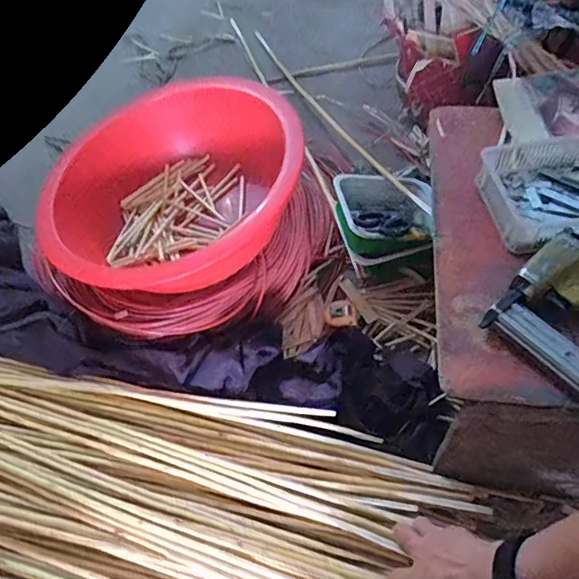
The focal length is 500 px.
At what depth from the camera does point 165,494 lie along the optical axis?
652mm

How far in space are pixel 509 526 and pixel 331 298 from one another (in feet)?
1.456

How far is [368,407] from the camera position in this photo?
27.83 inches

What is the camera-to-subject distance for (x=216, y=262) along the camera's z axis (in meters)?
0.805

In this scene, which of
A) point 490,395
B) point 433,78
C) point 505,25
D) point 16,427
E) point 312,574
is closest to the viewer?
point 490,395

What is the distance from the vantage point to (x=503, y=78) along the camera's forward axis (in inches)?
32.60

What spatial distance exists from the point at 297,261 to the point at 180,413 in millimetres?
325

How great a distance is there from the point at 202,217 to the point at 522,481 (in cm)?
63.6

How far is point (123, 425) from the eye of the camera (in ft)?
2.318

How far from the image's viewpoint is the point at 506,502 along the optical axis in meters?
0.676

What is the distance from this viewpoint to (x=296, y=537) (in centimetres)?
61.9

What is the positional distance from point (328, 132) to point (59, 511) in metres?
0.939

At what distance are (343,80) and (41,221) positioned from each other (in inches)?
36.27

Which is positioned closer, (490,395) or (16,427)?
(490,395)

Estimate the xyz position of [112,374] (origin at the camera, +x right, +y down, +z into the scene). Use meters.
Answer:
(-0.266, 0.128, 0.751)

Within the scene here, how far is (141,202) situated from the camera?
3.045 feet

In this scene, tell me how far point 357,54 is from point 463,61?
1.978ft

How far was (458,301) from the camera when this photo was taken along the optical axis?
0.586 meters

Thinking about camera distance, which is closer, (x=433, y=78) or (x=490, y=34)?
(x=490, y=34)

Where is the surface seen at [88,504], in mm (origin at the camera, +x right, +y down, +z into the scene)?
(-259, 278, 644)

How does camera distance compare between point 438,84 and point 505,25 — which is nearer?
point 505,25

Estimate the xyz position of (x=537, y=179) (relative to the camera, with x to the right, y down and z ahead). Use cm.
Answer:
(34.2, -15.2, 68.6)

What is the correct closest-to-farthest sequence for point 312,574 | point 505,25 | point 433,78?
point 312,574
point 505,25
point 433,78
